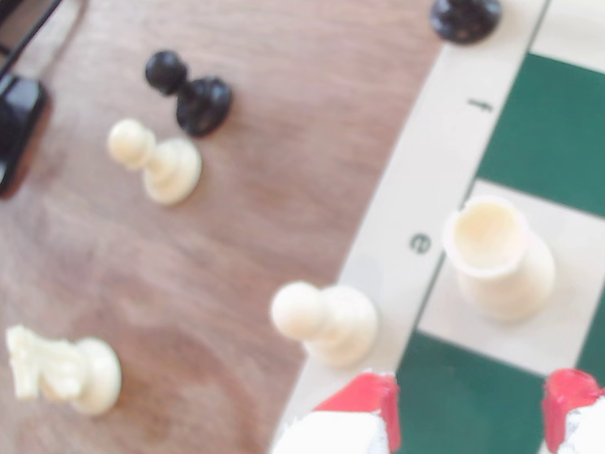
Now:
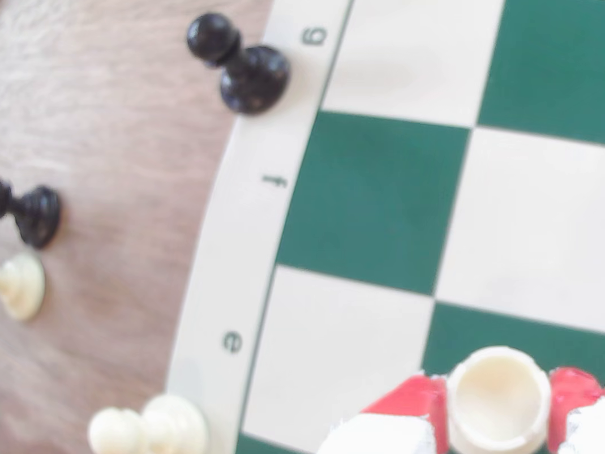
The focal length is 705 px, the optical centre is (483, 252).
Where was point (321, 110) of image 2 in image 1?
[529, 52]
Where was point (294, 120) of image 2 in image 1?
[503, 57]
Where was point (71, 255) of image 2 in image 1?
[238, 146]
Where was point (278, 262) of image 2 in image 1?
[478, 177]
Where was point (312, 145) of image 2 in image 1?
[519, 81]
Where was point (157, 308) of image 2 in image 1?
[338, 204]
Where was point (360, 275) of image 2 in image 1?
[557, 198]
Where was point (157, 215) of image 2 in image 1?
[349, 119]
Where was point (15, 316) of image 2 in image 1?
[157, 200]
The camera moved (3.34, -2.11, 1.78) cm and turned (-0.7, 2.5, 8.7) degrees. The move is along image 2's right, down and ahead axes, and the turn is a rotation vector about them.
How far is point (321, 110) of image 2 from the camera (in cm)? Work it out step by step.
In image 1: (529, 52)
Lens distortion: too large to triangulate
Depth ≈ 15.4 cm
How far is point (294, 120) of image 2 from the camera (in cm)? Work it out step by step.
In image 1: (503, 57)
Lens distortion: too large to triangulate
Depth ≈ 15.5 cm
